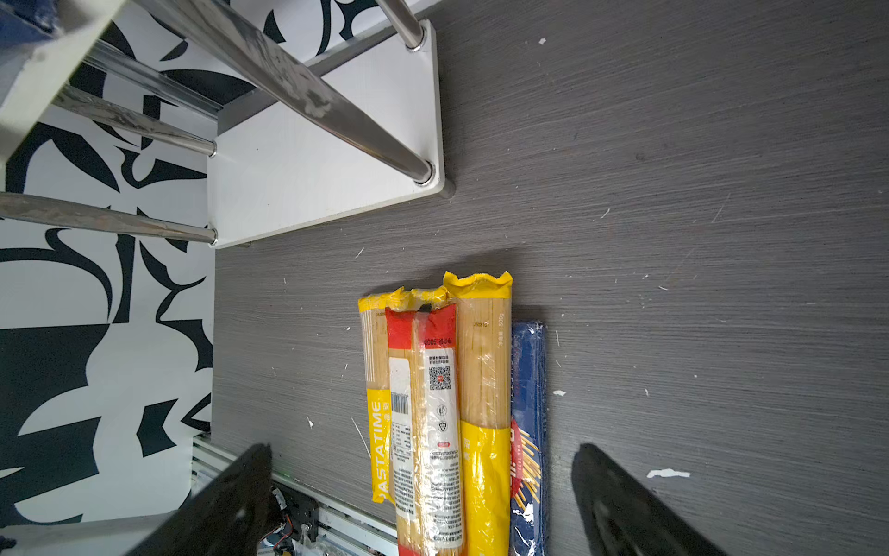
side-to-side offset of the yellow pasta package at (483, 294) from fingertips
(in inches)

2.2 in to the right.

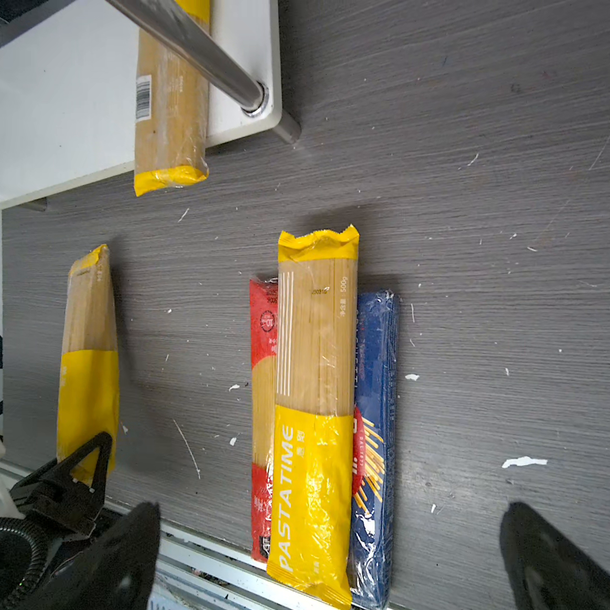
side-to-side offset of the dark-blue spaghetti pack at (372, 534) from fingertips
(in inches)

1.1 in to the right.

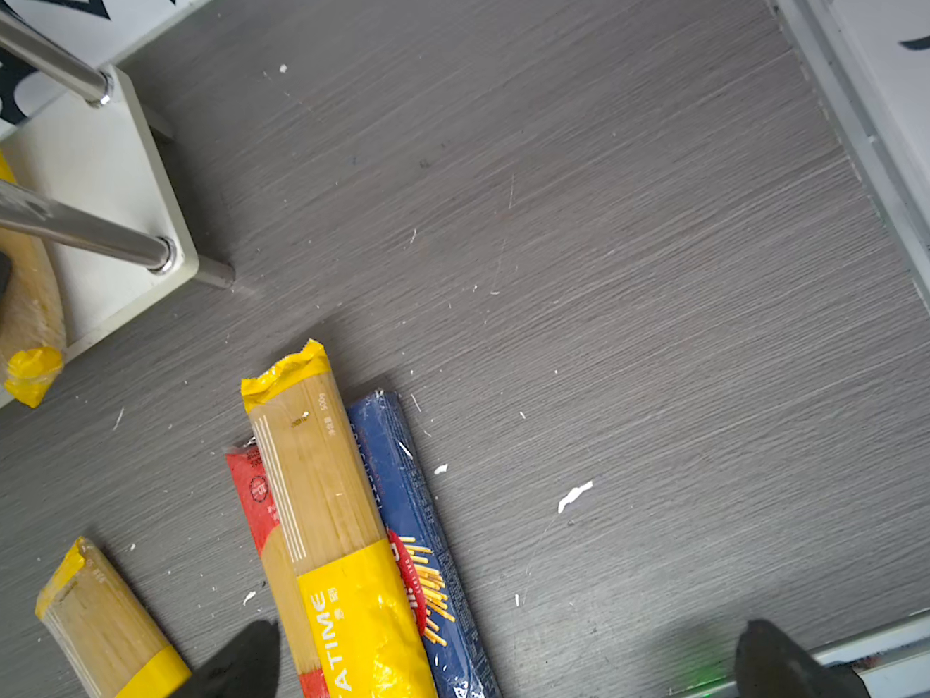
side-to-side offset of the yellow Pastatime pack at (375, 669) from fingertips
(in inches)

4.2 in to the left.

